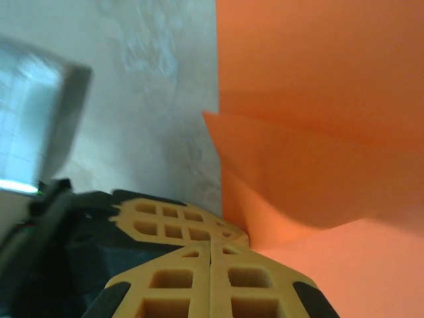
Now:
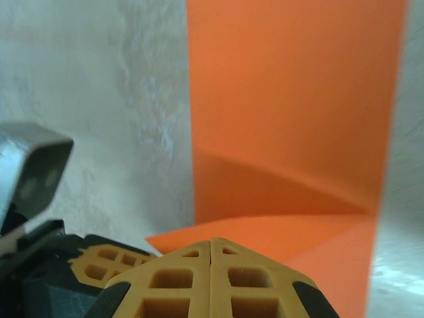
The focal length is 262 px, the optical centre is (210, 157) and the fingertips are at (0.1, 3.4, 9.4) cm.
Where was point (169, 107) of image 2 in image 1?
[171, 6]
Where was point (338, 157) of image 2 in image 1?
out of view
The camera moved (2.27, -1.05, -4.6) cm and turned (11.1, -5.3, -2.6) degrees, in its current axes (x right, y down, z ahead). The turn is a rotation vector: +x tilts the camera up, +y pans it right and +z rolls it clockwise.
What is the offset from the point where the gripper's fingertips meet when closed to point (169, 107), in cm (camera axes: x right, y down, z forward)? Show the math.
Match in image 1: (171, 6)
Lens distortion: small
With the camera's turn undone = (171, 6) rotated by (-11.1, 5.3, 2.6) degrees = (203, 68)
Disparity in y = 68 - 107 = -39 px
Pixels from centre = 68 - 157 = -89 px
Depth = (focal length * move down - pixels from centre * move ahead) / disparity = (262 * (-1.05) - (-89) * (-4.6)) / (-39) = (-275.1 - 409.4) / (-39) = -684.5 / (-39) = 17.6 cm
Right of the camera = (x - centre x) * depth / focal length = (169 - 210) * 17.6 / 262 = -2.8 cm
Down from the camera = (y - centre y) * depth / focal length = (107 - 157) * 17.6 / 262 = -3.4 cm
From the fingertips = (right, down, depth) - fingertips = (-2.8, -3.4, 17.6) - (0.1, 3.4, 9.4) = (-2.9, -6.8, 8.2) cm
If I closed now, would that point be between the fingertips? no
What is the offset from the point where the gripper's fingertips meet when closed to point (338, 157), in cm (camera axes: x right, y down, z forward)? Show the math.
Match in image 1: out of view, so can't triangulate
Depth by eye ~ 10.4 cm
Right of the camera = (x - centre x) * depth / focal length = (338 - 210) * 10.4 / 262 = 5.1 cm
Down from the camera = (y - centre y) * depth / focal length = (157 - 157) * 10.4 / 262 = 0.0 cm
From the fingertips = (right, down, depth) - fingertips = (5.1, 0.0, 10.4) - (0.1, 3.4, 9.4) = (5.0, -3.4, 1.0) cm
If I closed now, would that point be between the fingertips? no
